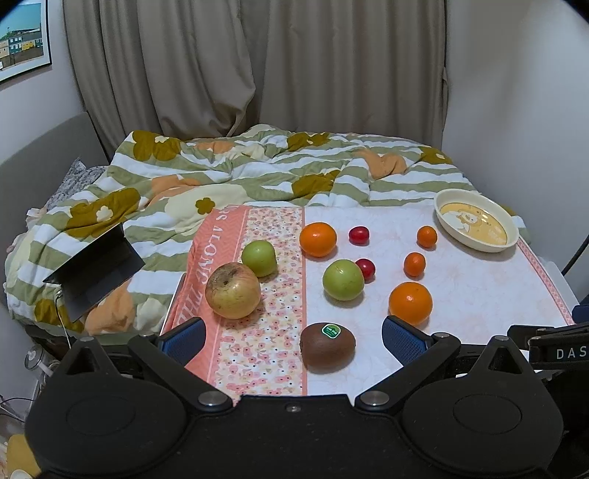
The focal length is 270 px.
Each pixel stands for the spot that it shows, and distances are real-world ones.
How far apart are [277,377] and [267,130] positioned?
1.312 meters

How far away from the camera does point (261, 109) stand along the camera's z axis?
1.380m

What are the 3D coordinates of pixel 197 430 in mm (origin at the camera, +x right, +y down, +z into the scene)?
(-21, 38, 49)

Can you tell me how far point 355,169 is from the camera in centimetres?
95.5

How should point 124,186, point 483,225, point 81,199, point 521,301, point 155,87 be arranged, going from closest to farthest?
point 521,301 < point 483,225 < point 81,199 < point 124,186 < point 155,87

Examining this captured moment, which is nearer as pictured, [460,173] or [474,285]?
[474,285]

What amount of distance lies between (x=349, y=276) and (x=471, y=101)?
51.29 inches

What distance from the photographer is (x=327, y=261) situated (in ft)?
1.404

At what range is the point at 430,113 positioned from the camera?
1322 millimetres

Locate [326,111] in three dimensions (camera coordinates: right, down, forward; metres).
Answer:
(0.188, -0.840, 1.427)

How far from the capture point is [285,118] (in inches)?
56.95

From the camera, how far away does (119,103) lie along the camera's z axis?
1175mm

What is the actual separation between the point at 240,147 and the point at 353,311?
105.1 cm

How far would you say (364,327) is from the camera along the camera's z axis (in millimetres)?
335

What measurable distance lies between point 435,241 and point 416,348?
0.378m

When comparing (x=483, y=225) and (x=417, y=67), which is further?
(x=417, y=67)

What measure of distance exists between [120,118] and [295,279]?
5.269ft

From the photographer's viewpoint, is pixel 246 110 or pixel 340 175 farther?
pixel 246 110

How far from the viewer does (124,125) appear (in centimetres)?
127.5

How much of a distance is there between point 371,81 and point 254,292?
58.17 inches

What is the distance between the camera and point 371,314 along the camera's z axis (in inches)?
13.81

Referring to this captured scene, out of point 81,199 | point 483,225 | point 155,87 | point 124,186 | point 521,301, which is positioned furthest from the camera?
point 155,87

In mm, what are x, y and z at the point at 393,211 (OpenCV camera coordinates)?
(200, -91, 523)
